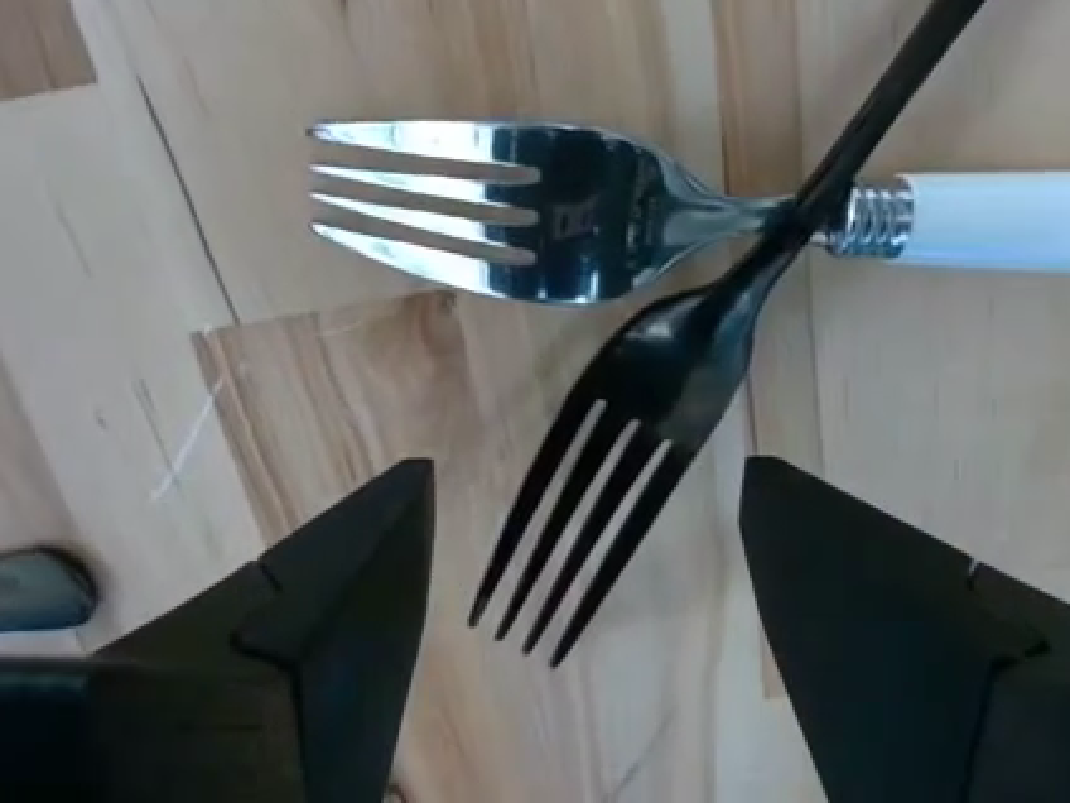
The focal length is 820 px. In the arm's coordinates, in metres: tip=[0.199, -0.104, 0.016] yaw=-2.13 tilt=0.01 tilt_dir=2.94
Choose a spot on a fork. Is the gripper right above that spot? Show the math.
Fork: pixel (652, 395)
Going straight down, the gripper lands at: (589, 432)
Offset right in the picture ~ 0.009 m
Offset up in the picture ~ 0.007 m
Picture right, in the arm's axes = (cos(yaw), sin(yaw)) = (cos(-2.13), sin(-2.13)) = (-0.531, -0.848)
Picture up, in the arm's axes = (-sin(yaw), cos(yaw)) = (0.848, -0.531)
Move = offset right * picture right + offset up * picture up = 0.009 * (-0.531, -0.848) + 0.007 * (0.848, -0.531) = (0.001, -0.011) m
Goal = tip + move = (0.199, -0.104) + (0.001, -0.011) = (0.200, -0.115) m
Distance to move = sqrt(0.001**2 + (-0.011)**2) = 0.011 m
Lined up (within 0.02 m)? 0.011 < 0.02, so yes
